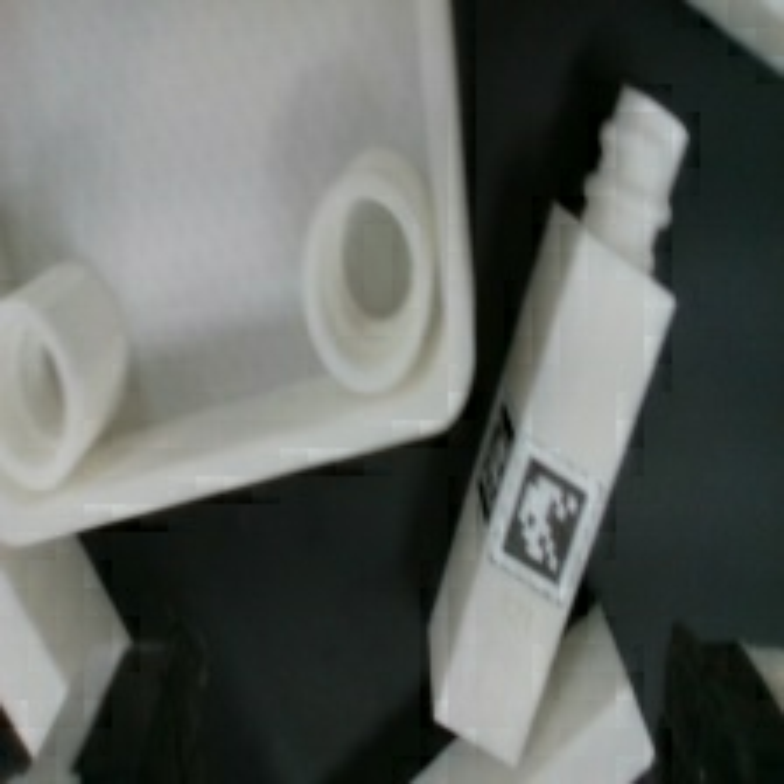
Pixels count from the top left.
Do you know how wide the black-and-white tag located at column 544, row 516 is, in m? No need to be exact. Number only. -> 0.03
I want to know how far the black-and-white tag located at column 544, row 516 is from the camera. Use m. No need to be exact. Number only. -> 0.17
